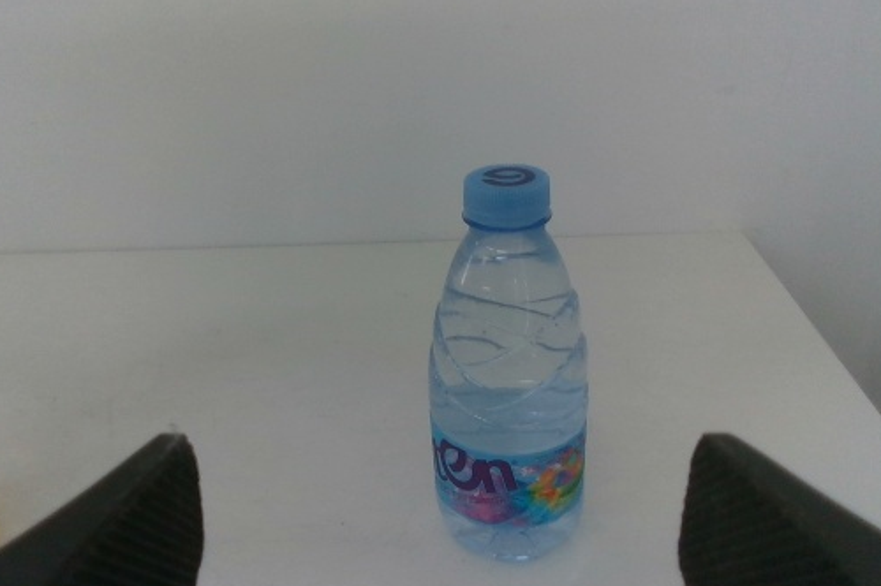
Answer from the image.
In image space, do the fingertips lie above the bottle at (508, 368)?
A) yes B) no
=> B)
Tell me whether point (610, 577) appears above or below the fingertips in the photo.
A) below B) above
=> A)
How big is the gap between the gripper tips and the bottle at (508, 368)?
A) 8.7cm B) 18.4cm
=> B)
